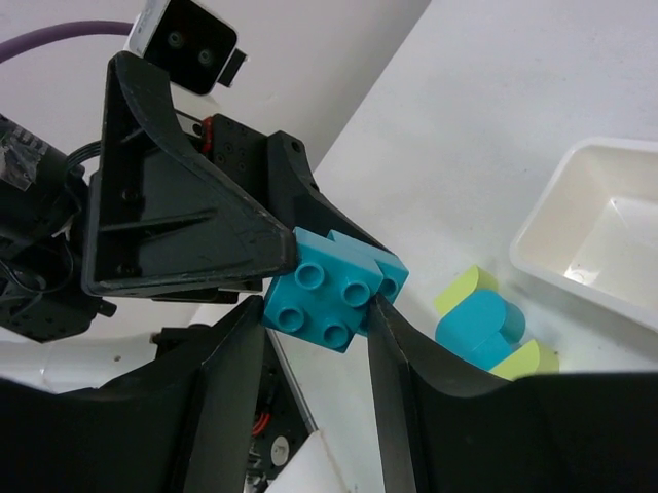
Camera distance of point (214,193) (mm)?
133
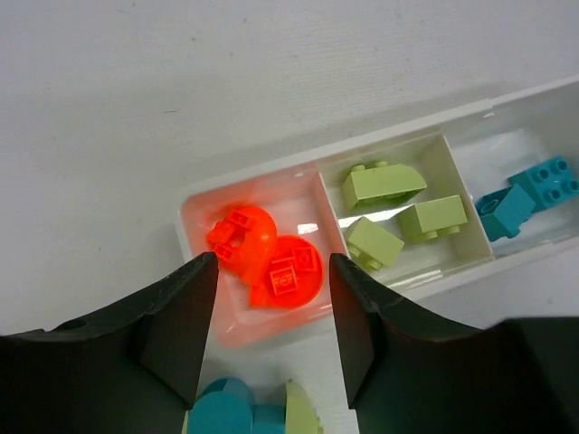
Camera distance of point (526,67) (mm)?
289
